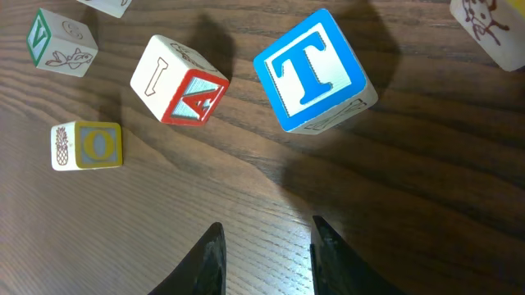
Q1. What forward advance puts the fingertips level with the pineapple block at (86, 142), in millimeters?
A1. 76 mm ahead.

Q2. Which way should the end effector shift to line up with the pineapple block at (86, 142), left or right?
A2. Easy: left.

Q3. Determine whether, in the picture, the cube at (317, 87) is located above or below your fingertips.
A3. In the picture, the cube at (317, 87) is above the fingertips.

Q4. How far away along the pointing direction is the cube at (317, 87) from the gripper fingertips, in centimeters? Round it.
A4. 1 cm from the fingertips.

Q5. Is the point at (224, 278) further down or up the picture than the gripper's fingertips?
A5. The point at (224, 278) is further down in the picture.

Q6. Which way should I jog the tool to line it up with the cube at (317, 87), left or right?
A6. It's right for the cube at (317, 87).

